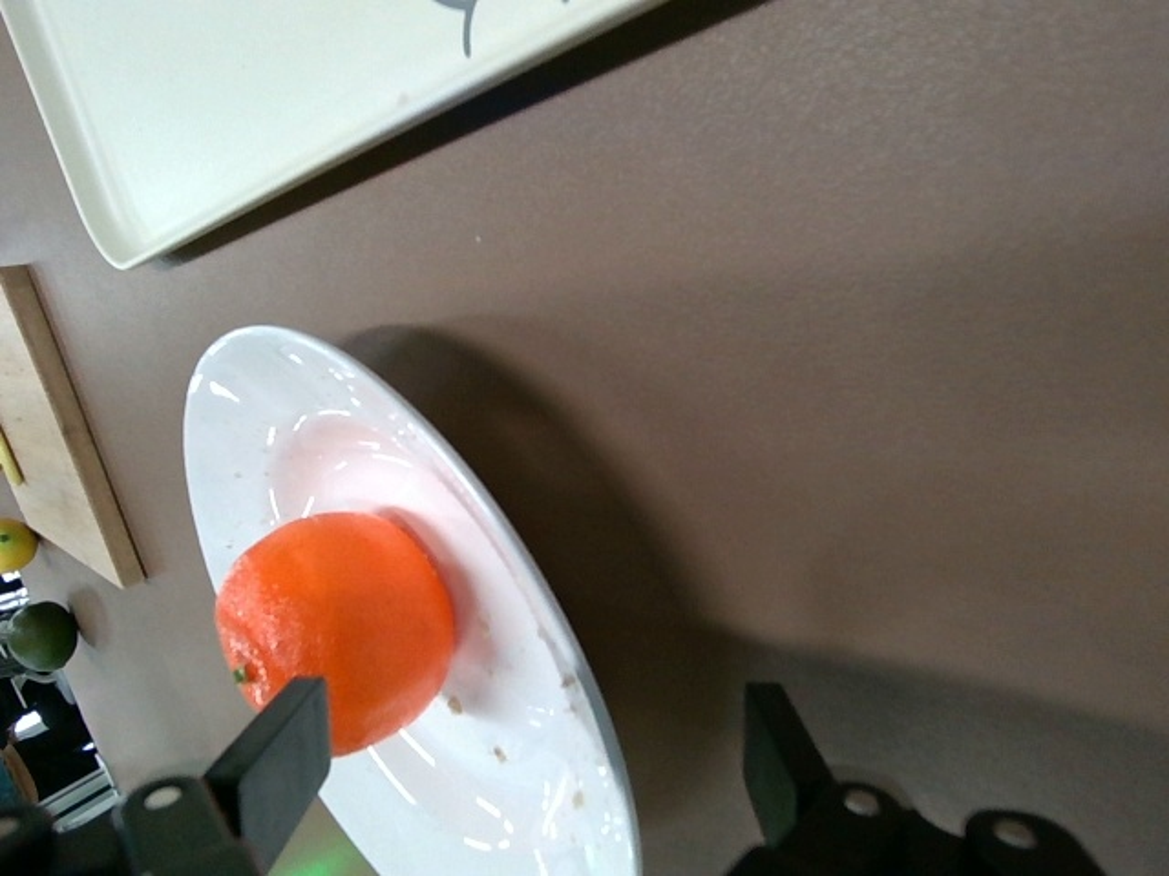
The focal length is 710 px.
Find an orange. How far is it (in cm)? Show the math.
Position in the image: (335, 597)
Edge pixels: (285, 524), (390, 735)
Apparent size = sqrt((390 - 285)^2 + (735 - 524)^2) = 236 px
Actual size ≈ 7.1 cm
Depth = focal length * actual size / apparent size = 710 * 7.1 / 236 = 21.4 cm
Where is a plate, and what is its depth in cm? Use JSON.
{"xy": [505, 783], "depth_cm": 24.0}
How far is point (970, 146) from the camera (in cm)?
10.2
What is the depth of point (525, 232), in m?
0.17
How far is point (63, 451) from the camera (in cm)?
49.7
